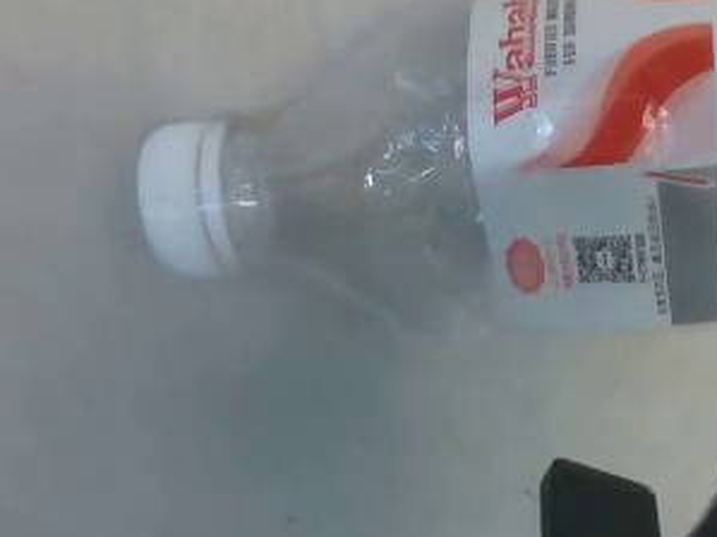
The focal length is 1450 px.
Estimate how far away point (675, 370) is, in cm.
37.0
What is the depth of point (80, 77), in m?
0.314
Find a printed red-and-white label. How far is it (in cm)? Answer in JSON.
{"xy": [598, 85], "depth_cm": 26.7}
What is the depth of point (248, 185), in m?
0.296
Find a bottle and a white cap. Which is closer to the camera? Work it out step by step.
Bottle: pixel (581, 154), depth ≈ 26.8 cm
White cap: pixel (183, 221), depth ≈ 29.7 cm
Depths: 26.8 < 29.7
Answer: bottle
